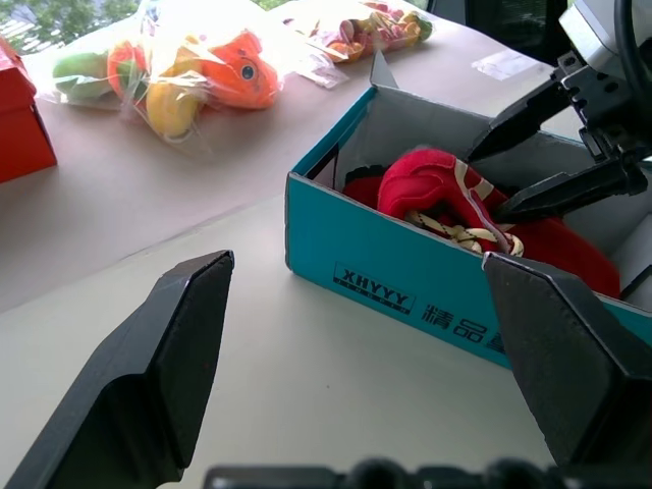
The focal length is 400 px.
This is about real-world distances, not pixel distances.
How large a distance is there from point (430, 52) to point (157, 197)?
1.365 feet

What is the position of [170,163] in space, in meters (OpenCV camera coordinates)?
(-0.135, -0.071, 0.344)

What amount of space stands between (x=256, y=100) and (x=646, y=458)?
383mm

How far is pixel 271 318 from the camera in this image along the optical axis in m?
0.250

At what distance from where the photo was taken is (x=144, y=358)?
61 millimetres

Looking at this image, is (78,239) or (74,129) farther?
(74,129)

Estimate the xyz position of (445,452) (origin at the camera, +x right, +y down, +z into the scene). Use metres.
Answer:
(0.060, 0.104, 0.200)

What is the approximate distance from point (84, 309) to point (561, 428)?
0.257 m

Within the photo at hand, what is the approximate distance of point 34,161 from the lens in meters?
0.320

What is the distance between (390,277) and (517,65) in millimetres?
453

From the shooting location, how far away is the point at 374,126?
0.304 meters

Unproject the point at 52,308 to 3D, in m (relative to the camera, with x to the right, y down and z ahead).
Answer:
(-0.168, 0.038, 0.242)

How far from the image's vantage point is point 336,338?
24.3 centimetres

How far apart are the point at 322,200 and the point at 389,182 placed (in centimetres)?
5.0

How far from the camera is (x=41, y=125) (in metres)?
0.314

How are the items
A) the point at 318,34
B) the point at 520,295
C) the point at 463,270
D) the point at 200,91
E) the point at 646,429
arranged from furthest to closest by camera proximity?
the point at 318,34
the point at 200,91
the point at 463,270
the point at 520,295
the point at 646,429

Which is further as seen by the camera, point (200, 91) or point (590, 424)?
point (200, 91)

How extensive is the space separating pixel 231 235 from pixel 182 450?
23.4 cm

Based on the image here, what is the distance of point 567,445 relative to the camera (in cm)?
7.0

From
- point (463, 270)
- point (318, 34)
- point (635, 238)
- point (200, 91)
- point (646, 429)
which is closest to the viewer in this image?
point (646, 429)

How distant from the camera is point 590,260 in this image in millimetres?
235

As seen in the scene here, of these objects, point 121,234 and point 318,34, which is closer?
point 121,234

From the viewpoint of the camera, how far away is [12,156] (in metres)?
0.307
